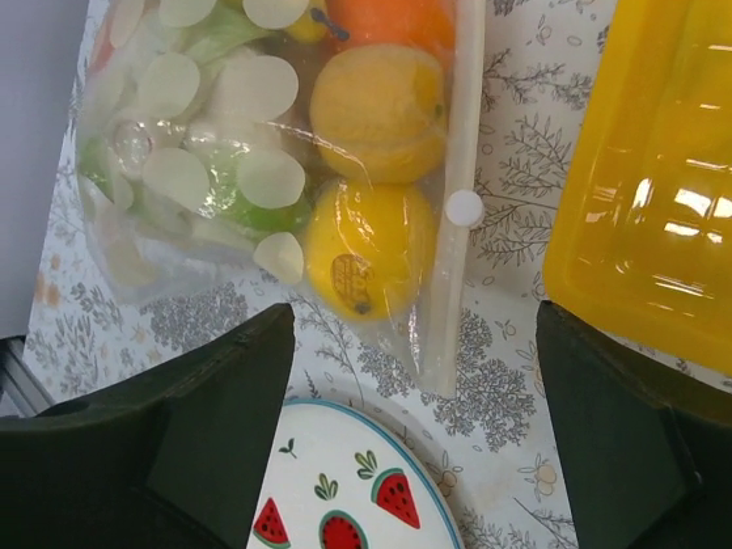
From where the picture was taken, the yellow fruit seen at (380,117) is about 0.21 meters away.
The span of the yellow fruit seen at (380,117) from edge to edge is 0.06 meters.
